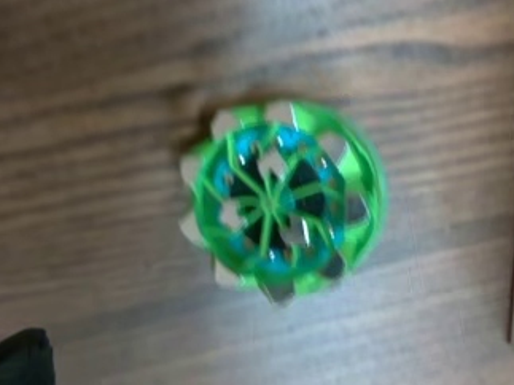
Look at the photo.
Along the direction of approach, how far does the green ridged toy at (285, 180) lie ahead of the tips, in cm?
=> 4.2 centimetres.
